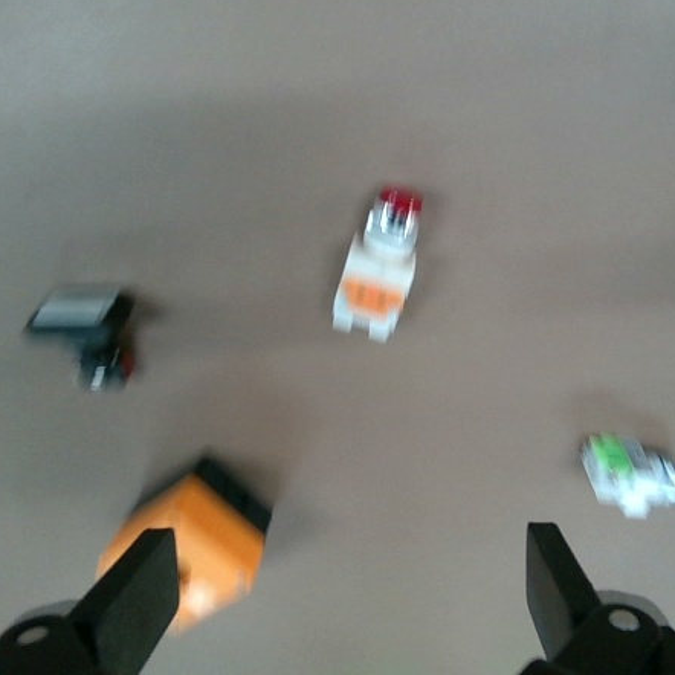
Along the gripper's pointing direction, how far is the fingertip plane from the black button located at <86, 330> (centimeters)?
17.0 centimeters

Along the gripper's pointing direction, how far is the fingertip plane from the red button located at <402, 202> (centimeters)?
15.9 centimeters

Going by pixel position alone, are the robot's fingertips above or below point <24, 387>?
Below

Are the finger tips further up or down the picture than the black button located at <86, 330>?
Down

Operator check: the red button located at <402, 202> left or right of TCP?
Right

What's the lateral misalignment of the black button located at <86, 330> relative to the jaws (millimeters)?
162 millimeters left

